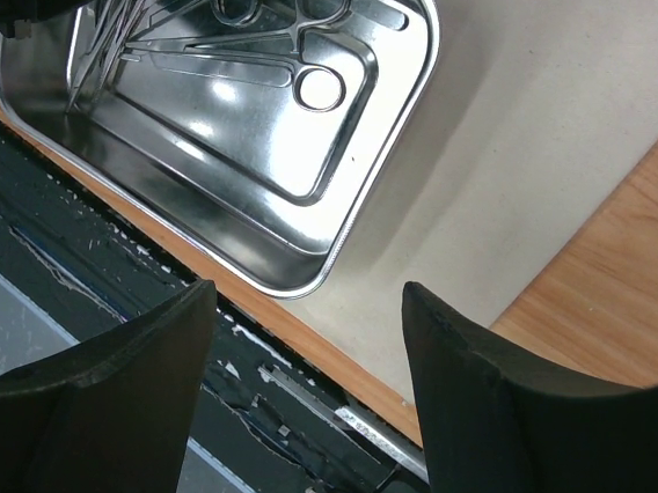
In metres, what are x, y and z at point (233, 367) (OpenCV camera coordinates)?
(-0.068, 0.086, 0.323)

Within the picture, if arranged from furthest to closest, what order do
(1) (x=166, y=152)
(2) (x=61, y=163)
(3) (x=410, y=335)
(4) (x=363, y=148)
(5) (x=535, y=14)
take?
(2) (x=61, y=163) > (1) (x=166, y=152) > (4) (x=363, y=148) > (5) (x=535, y=14) > (3) (x=410, y=335)

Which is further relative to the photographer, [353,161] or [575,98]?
[353,161]

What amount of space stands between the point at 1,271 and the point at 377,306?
33.6cm

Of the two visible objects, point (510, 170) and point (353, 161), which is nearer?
point (510, 170)

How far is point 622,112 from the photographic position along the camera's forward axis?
0.192 meters

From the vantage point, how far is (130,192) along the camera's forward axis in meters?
0.250

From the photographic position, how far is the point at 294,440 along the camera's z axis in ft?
1.047

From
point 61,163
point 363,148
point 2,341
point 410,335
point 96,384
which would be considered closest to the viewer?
point 96,384

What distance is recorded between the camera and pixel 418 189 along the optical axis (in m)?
0.234

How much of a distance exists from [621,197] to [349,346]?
0.164 m

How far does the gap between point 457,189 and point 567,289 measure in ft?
0.243

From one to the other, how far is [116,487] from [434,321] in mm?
73

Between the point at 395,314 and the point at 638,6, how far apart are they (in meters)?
0.181

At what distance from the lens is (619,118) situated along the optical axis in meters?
0.193

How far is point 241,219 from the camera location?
10.90 inches

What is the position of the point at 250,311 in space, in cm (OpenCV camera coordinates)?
(-5.2, 4.4, 30.2)

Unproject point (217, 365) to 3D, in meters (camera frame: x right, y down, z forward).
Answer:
(-0.081, 0.086, 0.328)

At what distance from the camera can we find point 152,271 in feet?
1.071

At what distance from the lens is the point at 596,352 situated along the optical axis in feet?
0.747

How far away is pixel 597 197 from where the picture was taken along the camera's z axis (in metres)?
0.205

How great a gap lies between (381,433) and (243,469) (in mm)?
121

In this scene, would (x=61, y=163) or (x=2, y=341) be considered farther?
(x=2, y=341)
